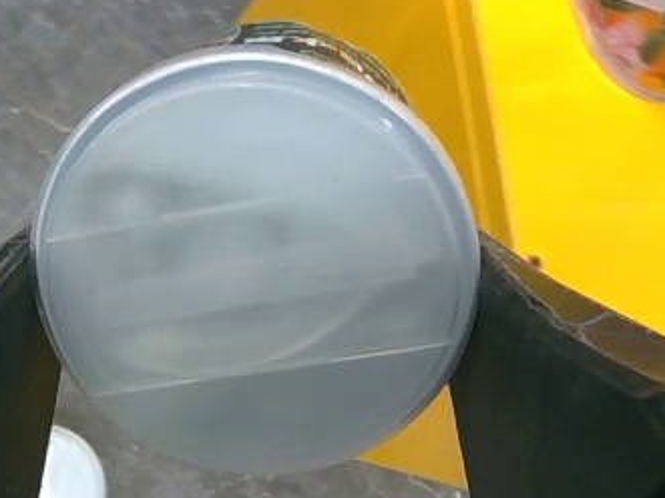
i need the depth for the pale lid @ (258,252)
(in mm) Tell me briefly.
Looking through the camera, the pale lid @ (258,252) is about 120 mm away.
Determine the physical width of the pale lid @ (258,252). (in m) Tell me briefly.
Measured across, the pale lid @ (258,252) comes to 0.069 m.
